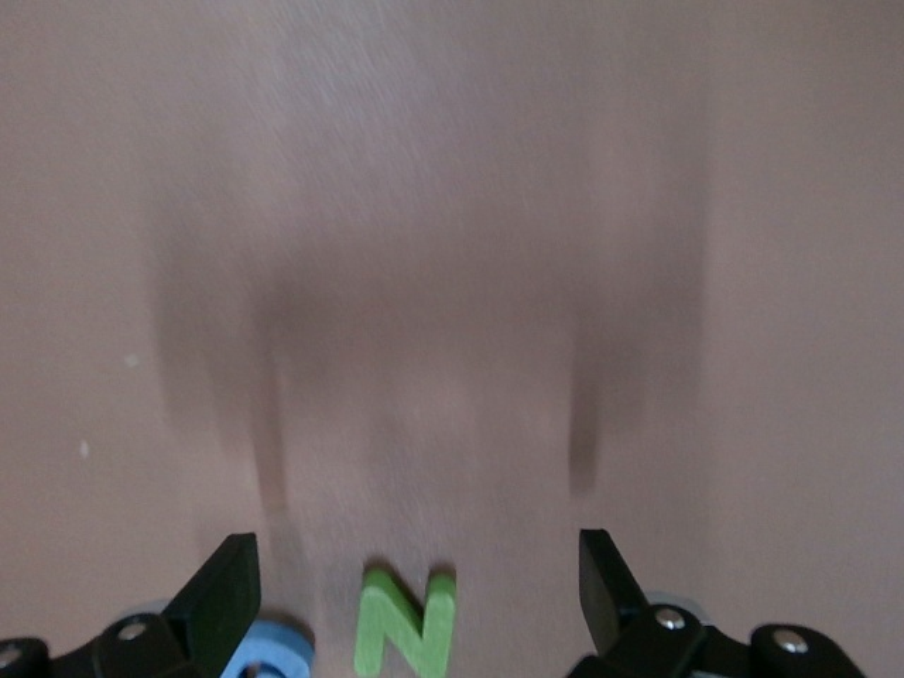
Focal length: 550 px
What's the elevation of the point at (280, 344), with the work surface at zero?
Its height is 0 mm.
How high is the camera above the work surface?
The camera is at 153 mm.
